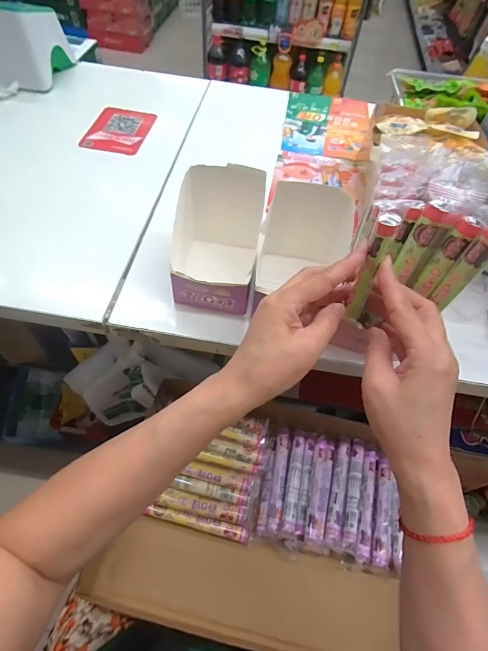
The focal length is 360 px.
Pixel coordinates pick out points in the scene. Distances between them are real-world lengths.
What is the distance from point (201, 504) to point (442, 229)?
42.2 centimetres

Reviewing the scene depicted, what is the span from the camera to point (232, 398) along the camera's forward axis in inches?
10.32

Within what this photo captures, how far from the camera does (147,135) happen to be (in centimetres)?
57.5

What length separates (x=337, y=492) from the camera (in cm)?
50.5

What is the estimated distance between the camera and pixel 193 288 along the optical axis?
1.219 feet

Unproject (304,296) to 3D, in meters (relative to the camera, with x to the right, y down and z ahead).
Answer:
(0.046, -0.022, 0.274)

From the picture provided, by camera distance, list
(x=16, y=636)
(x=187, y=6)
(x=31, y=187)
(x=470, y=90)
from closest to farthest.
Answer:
(x=16, y=636) → (x=31, y=187) → (x=470, y=90) → (x=187, y=6)

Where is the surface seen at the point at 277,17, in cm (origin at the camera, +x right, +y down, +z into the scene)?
(16.6, -152.2, 178.4)

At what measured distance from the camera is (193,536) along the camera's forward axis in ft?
1.559

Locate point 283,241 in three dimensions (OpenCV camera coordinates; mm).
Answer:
(48, -102, 439)

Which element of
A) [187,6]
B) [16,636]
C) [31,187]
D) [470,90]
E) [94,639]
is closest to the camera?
[16,636]

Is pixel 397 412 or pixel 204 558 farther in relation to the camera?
pixel 204 558

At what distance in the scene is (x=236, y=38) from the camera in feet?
5.975

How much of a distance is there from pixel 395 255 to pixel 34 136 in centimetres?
56.3

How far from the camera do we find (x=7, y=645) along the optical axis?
0.681 ft

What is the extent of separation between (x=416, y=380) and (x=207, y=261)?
285mm

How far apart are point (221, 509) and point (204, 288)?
0.298 m

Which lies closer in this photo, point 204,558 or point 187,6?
point 204,558

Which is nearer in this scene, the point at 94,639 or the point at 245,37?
the point at 94,639

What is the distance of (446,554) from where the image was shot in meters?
0.234

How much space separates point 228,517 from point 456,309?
0.385m

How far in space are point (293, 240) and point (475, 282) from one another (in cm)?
22.8

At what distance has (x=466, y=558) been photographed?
235 mm
